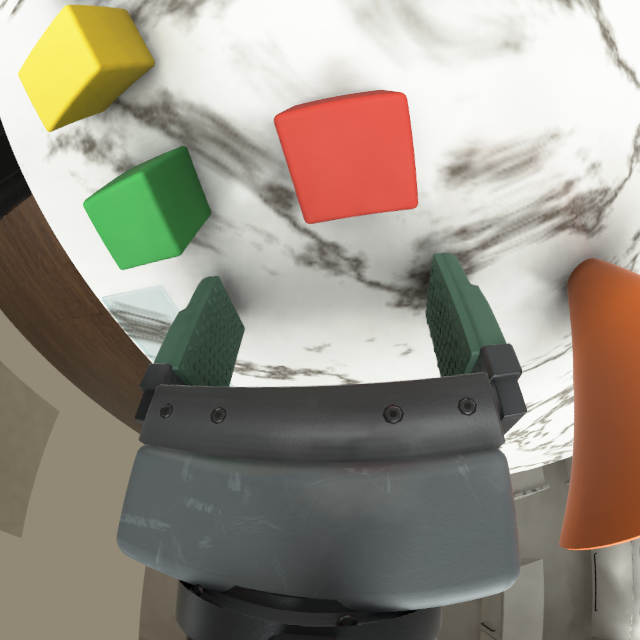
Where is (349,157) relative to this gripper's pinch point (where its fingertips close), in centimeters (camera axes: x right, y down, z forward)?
(0.4, -3.0, -6.7)

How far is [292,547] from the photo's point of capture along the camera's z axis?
42 mm

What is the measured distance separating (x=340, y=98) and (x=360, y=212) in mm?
33

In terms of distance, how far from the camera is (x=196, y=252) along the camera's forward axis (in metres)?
0.13

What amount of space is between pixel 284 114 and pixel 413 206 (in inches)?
1.69

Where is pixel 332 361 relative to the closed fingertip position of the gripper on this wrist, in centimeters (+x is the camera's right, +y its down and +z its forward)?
(0.5, 4.0, 5.8)

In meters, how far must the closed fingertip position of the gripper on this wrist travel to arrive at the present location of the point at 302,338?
0.05

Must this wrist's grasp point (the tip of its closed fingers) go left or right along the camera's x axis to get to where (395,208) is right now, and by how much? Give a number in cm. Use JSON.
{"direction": "right", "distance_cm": 1.8}

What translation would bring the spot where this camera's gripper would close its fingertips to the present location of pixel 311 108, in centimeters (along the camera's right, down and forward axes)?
(-0.5, -3.9, -7.6)

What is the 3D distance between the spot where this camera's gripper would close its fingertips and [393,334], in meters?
0.06

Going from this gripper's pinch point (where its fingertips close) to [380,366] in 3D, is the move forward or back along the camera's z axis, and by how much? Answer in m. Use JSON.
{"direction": "forward", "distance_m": 0.060}

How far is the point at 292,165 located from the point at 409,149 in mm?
31

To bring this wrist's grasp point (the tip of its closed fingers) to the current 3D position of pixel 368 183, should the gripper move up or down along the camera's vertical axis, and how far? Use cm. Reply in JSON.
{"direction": "up", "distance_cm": 2.5}

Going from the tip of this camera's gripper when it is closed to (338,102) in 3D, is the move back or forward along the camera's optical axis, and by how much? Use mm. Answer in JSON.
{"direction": "back", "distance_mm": 77}

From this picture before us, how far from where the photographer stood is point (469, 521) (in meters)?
0.04

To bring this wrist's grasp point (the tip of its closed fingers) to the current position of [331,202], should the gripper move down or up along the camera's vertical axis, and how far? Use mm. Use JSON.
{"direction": "up", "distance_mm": 21}

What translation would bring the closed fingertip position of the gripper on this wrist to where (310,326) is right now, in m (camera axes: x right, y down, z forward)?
(-0.009, 0.016, 0.033)

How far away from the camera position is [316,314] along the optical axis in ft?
0.51

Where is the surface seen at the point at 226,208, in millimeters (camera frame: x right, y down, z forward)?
(-40, -48, 111)

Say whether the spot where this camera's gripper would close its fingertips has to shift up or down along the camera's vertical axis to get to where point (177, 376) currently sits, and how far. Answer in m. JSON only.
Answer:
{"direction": "down", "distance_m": 0.032}
